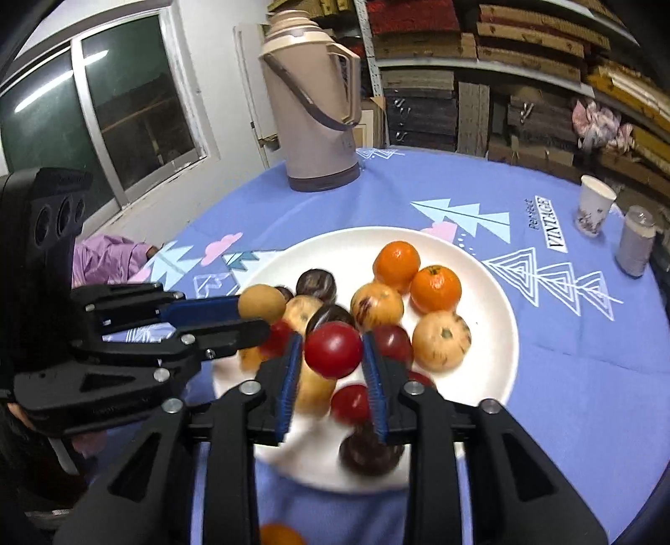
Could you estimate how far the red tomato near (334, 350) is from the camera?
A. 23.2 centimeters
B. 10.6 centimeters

B

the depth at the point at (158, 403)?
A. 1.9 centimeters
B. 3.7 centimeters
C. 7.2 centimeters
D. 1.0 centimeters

C

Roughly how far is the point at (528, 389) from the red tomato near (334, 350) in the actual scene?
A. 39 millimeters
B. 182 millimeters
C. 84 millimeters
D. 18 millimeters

B

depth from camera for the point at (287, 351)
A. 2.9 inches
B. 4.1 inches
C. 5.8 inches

B

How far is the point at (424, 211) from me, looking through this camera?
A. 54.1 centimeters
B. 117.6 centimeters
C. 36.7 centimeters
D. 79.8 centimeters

C

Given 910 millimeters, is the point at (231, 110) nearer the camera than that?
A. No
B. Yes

A

